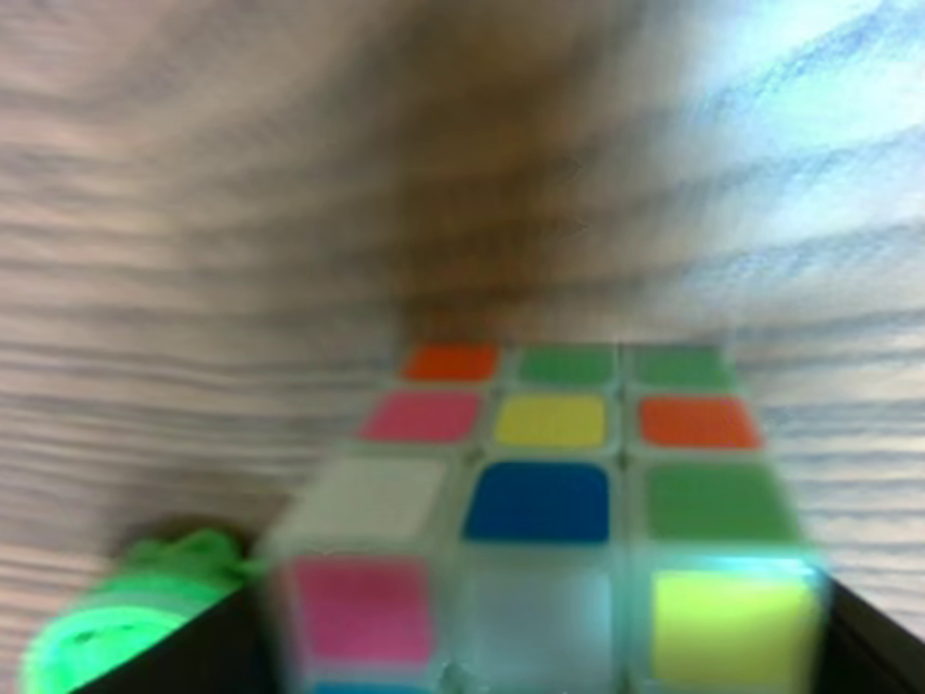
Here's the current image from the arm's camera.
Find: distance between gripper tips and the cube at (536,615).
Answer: Approx. 32 mm.
